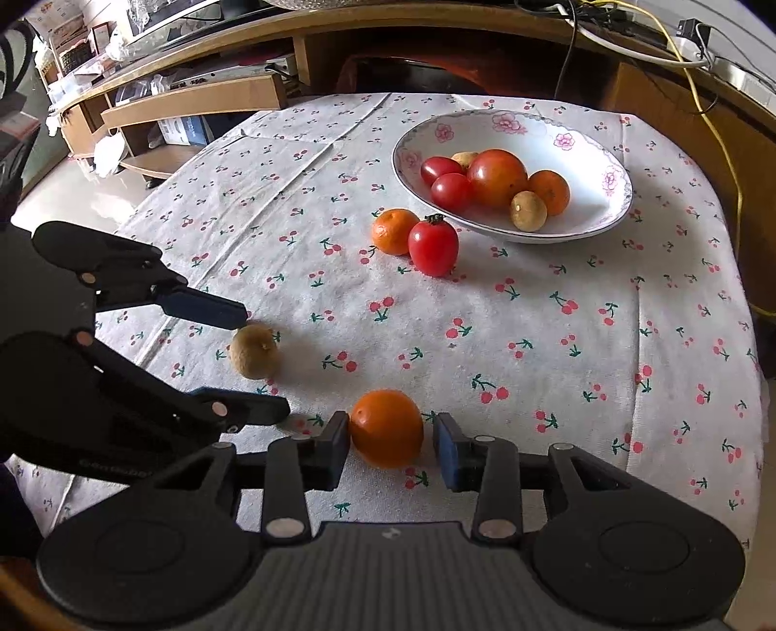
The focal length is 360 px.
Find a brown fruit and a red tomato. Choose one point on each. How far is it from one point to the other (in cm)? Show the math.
Brown fruit: pixel (255, 358), depth ≈ 17.8 cm
Red tomato: pixel (433, 246), depth ≈ 19.6 cm
Gap across the image ≈ 11.2 cm
Depth gap = 19.6 - 17.8 = 1.8 cm
Distance = √(gap across the image² + depth gap²) = √(11.2² + 1.8²) = 11.3 cm
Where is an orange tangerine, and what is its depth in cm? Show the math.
Pixel: (386, 427)
Opposite edges: (386, 389), (386, 469)
Span in pixels = 469 - 389 = 80 px
True span ≈ 3.1 cm
Depth = focal length · true span / span in pixels = 360 · 3.1 / 80 = 13.9 cm
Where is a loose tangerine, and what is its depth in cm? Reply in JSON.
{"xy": [394, 232], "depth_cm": 21.4}
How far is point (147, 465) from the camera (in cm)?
9.0
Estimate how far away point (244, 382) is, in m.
0.193
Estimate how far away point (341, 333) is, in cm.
20.2
